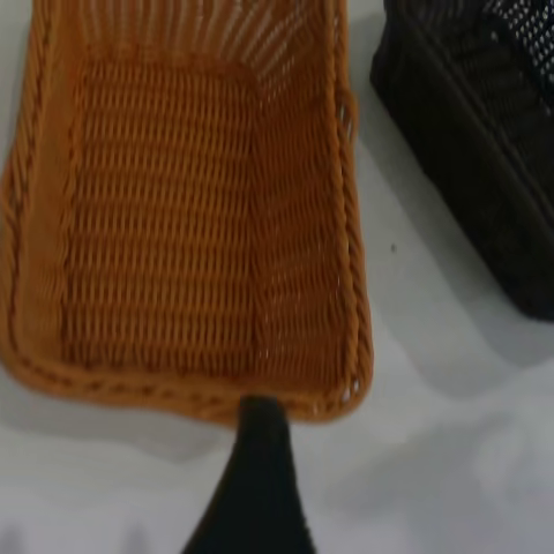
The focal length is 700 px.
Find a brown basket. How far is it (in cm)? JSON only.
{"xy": [180, 259], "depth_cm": 45.5}
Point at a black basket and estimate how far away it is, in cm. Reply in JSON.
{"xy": [459, 81], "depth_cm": 47.4}
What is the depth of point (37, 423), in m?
0.40
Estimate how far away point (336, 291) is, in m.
0.39
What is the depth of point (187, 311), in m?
0.44
